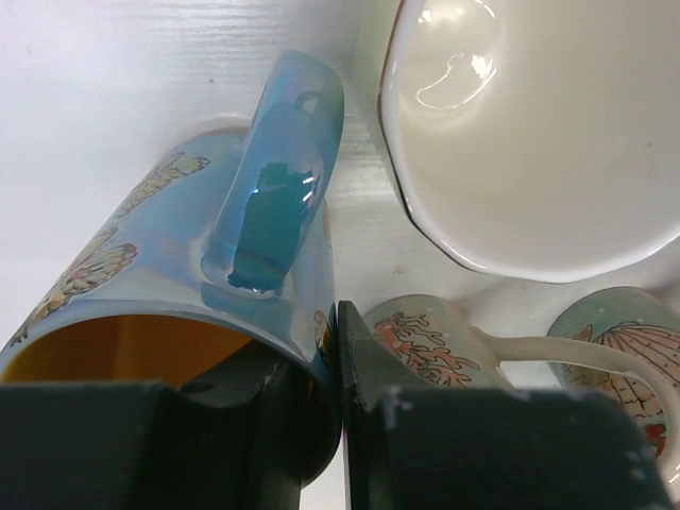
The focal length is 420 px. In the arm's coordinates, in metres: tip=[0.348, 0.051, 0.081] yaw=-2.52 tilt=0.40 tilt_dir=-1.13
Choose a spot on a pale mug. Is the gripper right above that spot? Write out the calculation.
Pale mug: pixel (531, 138)
Where the gripper would land: (323, 307)
Gap right in the picture ≈ 0.073 m
Gap up in the picture ≈ 0.054 m
Picture right, in the arm's axes = (cos(yaw), sin(yaw)) = (cos(-2.52), sin(-2.52)) = (-0.813, -0.582)
Picture up, in the arm's axes = (-sin(yaw), cos(yaw)) = (0.582, -0.813)
Move = gap right × picture right + gap up × picture up = 0.073 × (-0.813, -0.582) + 0.054 × (0.582, -0.813) = (-0.028, -0.086) m
New position = tip + move = (0.348, 0.051) + (-0.028, -0.086) = (0.320, -0.035) m
Length of the move = √((-0.028)² + (-0.086)²) = 0.090 m
Lined up (within 0.02 m)? 0.090 ≥ 0.02, so no
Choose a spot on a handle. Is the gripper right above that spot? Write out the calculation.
Handle: pixel (278, 181)
Where the gripper would land: (323, 307)
Gap right in the picture ≈ -0.010 m
Gap up in the picture ≈ 0.056 m
Picture right, in the arm's axes = (cos(yaw), sin(yaw)) = (cos(-2.52), sin(-2.52)) = (-0.813, -0.582)
Picture up, in the arm's axes = (-sin(yaw), cos(yaw)) = (0.582, -0.813)
Move = gap right × picture right + gap up × picture up = -0.010 × (-0.813, -0.582) + 0.056 × (0.582, -0.813) = (0.041, -0.040) m
New position = tip + move = (0.348, 0.051) + (0.041, -0.040) = (0.389, 0.011) m
Length of the move = √(0.041² + (-0.040)²) = 0.057 m
Lined up (within 0.02 m)? 0.057 ≥ 0.02, so no
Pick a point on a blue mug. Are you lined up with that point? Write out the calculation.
Blue mug: pixel (159, 244)
Where the gripper would land: (323, 307)
Gap right in the picture ≈ -0.041 m
Gap up in the picture ≈ 0.041 m
Picture right, in the arm's axes = (cos(yaw), sin(yaw)) = (cos(-2.52), sin(-2.52)) = (-0.813, -0.582)
Picture up, in the arm's axes = (-sin(yaw), cos(yaw)) = (0.582, -0.813)
Move = gap right × picture right + gap up × picture up = -0.041 × (-0.813, -0.582) + 0.041 × (0.582, -0.813) = (0.057, -0.009) m
New position = tip + move = (0.348, 0.051) + (0.057, -0.009) = (0.405, 0.042) m
Length of the move = √(0.057² + (-0.009)²) = 0.058 m
Lined up (within 0.02 m)? 0.058 ≥ 0.02, so no
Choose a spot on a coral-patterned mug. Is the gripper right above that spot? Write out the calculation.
Coral-patterned mug: pixel (430, 338)
Where the gripper would land: (323, 307)
Gap right in the picture ≈ 0.049 m
Gap up in the picture ≈ -0.039 m
Picture right, in the arm's axes = (cos(yaw), sin(yaw)) = (cos(-2.52), sin(-2.52)) = (-0.813, -0.582)
Picture up, in the arm's axes = (-sin(yaw), cos(yaw)) = (0.582, -0.813)
Move = gap right × picture right + gap up × picture up = 0.049 × (-0.813, -0.582) + (-0.039) × (0.582, -0.813) = (-0.063, 0.003) m
New position = tip + move = (0.348, 0.051) + (-0.063, 0.003) = (0.285, 0.054) m
Length of the move = √((-0.063)² + 0.003²) = 0.063 m
Lined up (within 0.02 m)? 0.063 ≥ 0.02, so no
